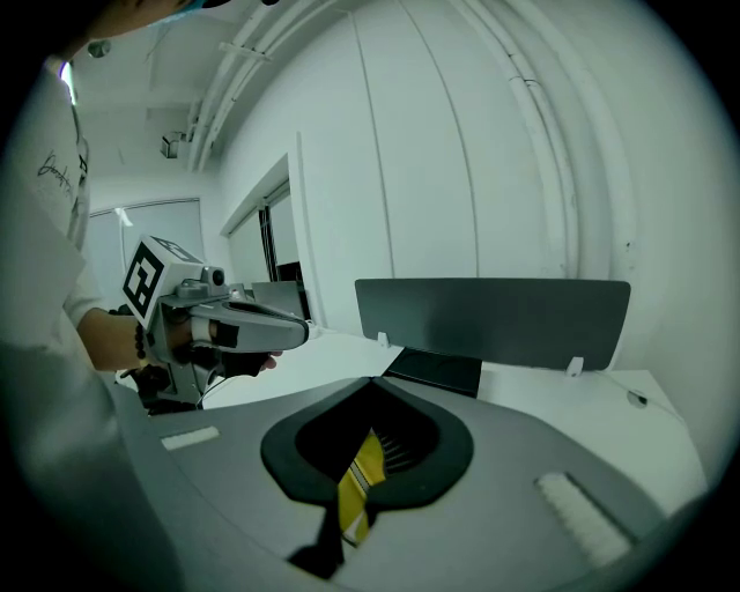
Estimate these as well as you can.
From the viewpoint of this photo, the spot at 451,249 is 52.7 cm away.
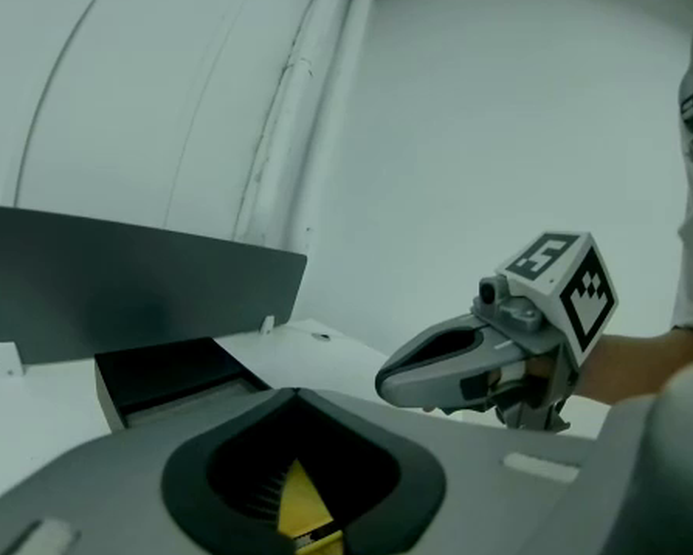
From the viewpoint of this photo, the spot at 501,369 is 14.5 cm away.
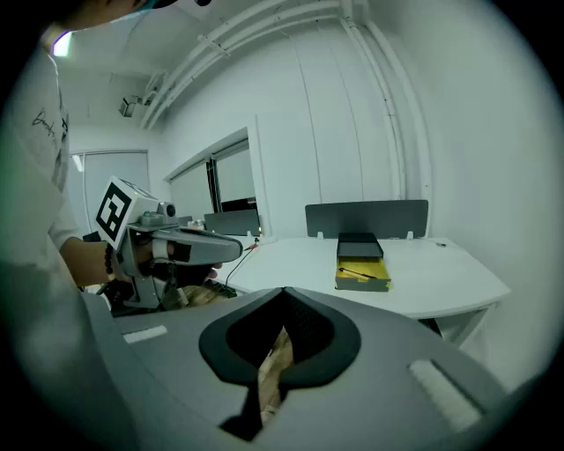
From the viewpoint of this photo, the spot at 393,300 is 32.0 cm away.
